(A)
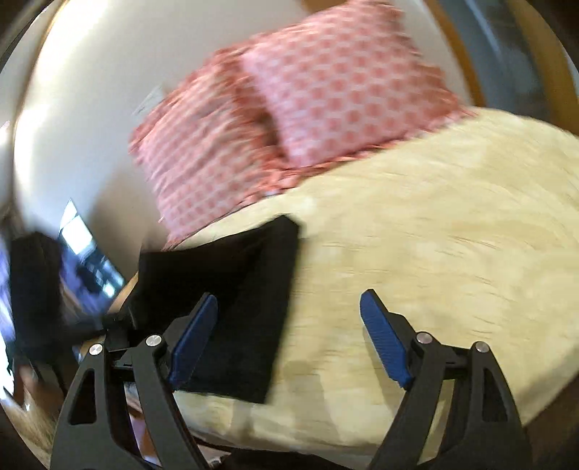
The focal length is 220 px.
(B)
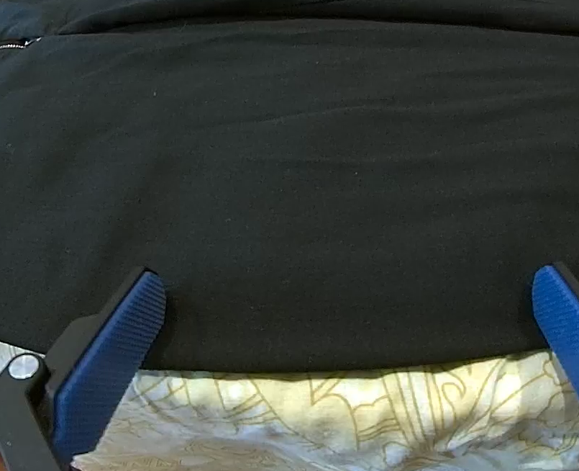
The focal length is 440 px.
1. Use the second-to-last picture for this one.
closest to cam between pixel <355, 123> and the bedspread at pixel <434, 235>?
the bedspread at pixel <434, 235>
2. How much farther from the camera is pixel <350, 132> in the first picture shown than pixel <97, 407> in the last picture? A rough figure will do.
0.31 m
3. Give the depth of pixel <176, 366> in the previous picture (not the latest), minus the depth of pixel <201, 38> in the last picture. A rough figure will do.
-0.15 m
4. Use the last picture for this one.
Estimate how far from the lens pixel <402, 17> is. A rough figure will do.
0.21 m
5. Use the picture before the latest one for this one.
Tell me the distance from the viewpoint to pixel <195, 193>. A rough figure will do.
0.55 m
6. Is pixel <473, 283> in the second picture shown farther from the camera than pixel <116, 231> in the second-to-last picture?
no
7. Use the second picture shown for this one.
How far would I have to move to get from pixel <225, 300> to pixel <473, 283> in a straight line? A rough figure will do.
0.07 m
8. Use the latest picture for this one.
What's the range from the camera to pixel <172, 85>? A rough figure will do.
0.19 m
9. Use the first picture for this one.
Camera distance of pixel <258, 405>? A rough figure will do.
0.11 m
